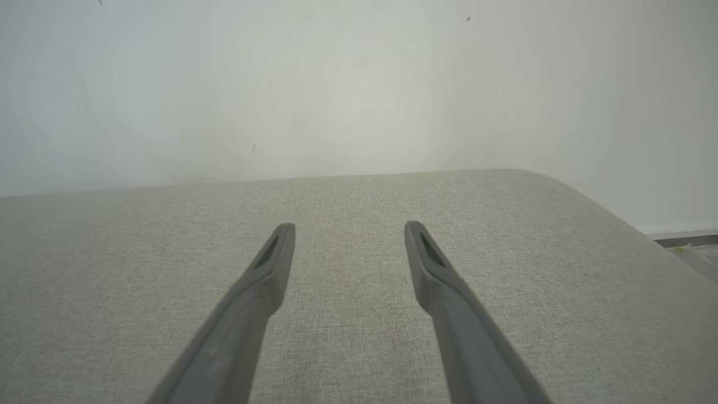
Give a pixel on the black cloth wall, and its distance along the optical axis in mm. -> not in this picture
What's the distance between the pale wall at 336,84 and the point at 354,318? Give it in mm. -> 407 millimetres
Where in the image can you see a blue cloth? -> not in frame
